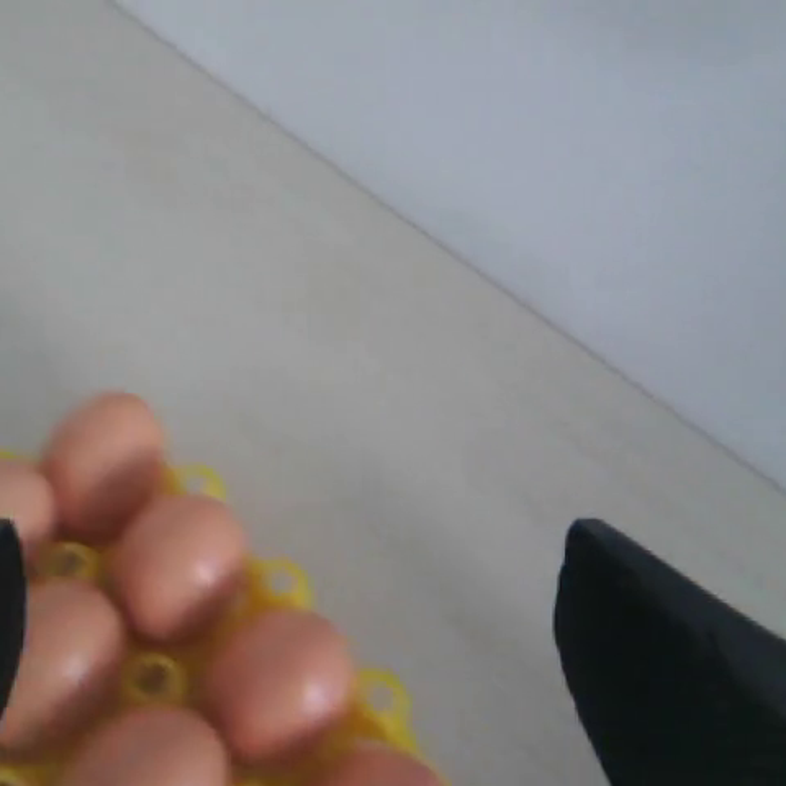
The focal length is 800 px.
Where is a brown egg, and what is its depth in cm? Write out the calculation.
Position in the image: (280, 680)
Edges: (215, 721), (344, 643)
Apparent size = sqrt((344 - 215)^2 + (721 - 643)^2) = 151 px
True size: about 4.1 cm
Depth = focal length * true size / apparent size = 800 * 4.1 / 151 = 21.7 cm
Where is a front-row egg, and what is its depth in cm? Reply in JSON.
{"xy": [10, 490], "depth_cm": 24.4}
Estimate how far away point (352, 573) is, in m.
0.311
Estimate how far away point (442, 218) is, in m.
0.436
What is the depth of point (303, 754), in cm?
21.7
